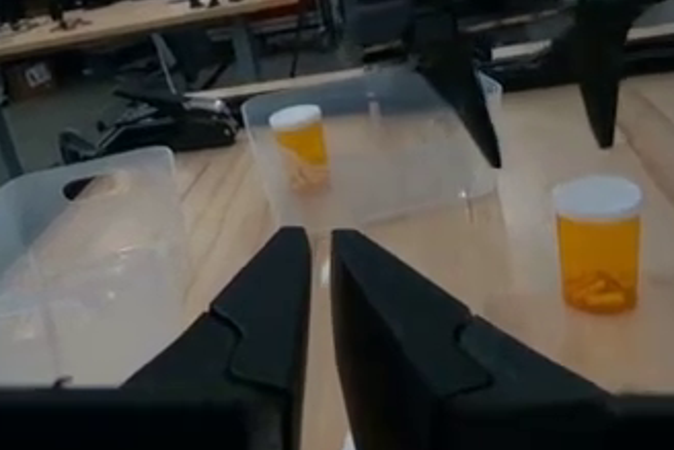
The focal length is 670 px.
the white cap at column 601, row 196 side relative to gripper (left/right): right
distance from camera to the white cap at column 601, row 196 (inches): 14
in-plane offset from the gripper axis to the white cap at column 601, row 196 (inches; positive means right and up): 7, -4
